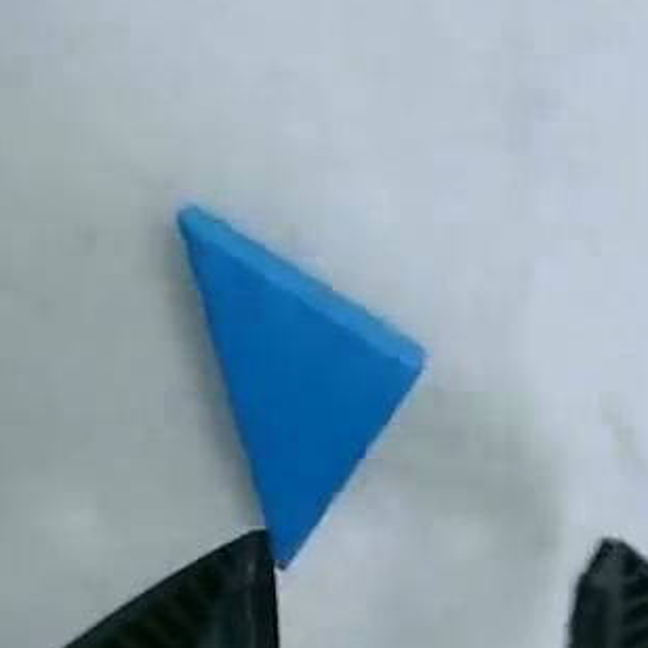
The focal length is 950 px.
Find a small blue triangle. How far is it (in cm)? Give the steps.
Position in the image: (320, 373)
Edge pixels: (228, 389), (406, 337)
Size in the image = √((406 - 228)² + (389 - 337)²) = 185 px
True size ≈ 2.6 cm
Depth = focal length × true size / size in the image = 950 × 2.6 / 185 = 13.4 cm
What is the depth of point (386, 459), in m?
0.14
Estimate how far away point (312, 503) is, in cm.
13.7
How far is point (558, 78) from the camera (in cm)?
12.0
